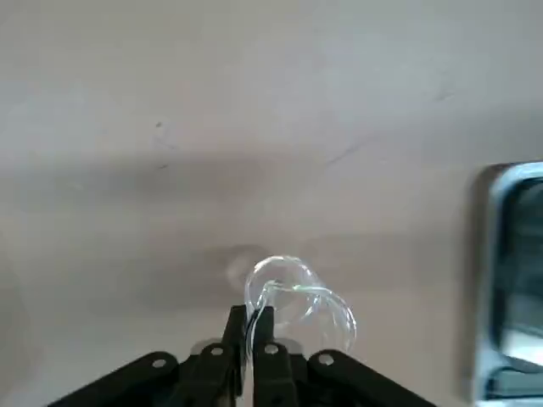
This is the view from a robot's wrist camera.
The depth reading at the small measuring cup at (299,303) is 21.1 centimeters.
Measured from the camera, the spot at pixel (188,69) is 21.1 centimeters away.
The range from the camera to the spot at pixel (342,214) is 23.5 centimeters.
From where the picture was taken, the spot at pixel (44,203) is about 22.8 centimeters away.
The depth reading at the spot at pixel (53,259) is 23.8 centimeters.
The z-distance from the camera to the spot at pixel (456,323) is 25.6 centimeters.
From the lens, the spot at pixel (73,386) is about 26.2 centimeters away.
